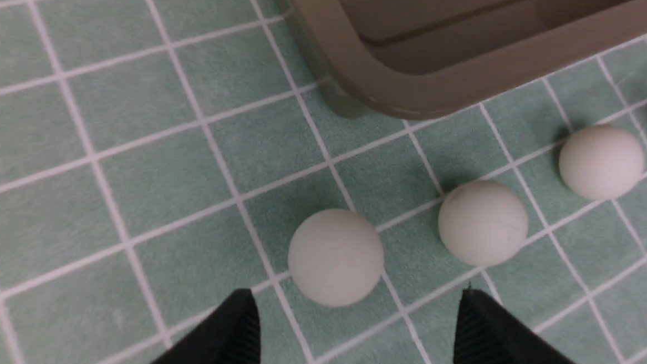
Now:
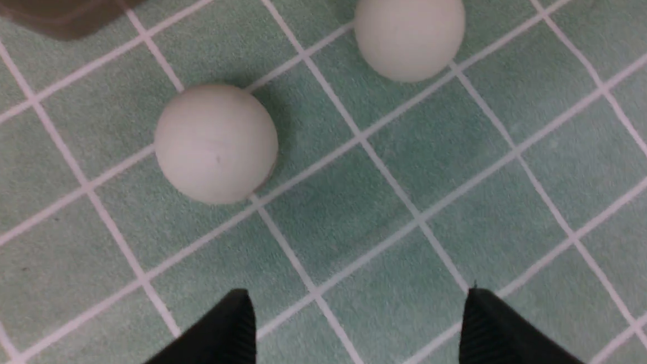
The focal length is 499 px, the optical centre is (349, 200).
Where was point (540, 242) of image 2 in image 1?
out of view
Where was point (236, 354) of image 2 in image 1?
on the gripper
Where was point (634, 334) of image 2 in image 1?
out of view
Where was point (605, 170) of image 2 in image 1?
out of view
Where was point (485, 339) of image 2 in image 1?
on the gripper
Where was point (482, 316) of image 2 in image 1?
on the gripper
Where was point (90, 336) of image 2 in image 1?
out of view
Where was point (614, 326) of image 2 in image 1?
out of view
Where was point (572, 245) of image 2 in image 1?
out of view
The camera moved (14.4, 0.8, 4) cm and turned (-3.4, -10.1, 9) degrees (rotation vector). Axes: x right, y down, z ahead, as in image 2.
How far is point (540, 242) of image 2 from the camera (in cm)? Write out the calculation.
In image 1: out of view, so can't triangulate
Estimated depth ≈ 19.7 cm
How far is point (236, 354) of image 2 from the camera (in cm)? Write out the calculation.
In image 1: it moves with the camera, so can't triangulate
Estimated depth ≈ 10.6 cm
